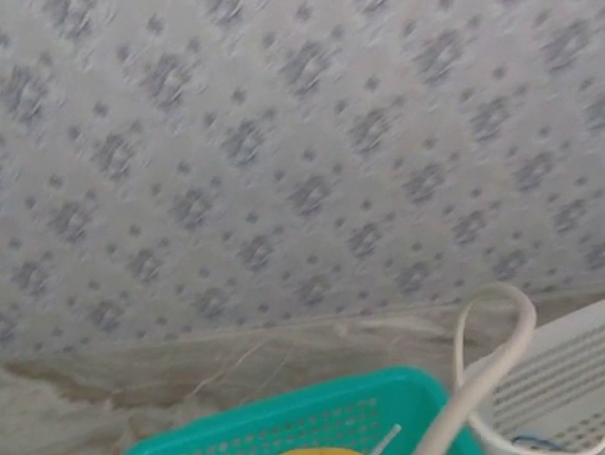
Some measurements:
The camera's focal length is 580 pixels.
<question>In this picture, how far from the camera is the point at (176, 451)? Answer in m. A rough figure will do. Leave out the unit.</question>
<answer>0.43</answer>
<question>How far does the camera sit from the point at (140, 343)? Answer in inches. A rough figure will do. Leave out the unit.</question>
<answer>26</answer>
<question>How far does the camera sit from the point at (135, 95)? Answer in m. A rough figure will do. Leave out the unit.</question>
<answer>0.49</answer>
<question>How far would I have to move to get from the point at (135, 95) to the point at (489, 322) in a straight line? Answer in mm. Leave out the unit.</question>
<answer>443</answer>
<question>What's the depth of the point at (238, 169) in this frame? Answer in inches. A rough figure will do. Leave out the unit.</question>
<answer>21</answer>
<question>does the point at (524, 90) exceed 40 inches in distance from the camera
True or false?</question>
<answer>False</answer>
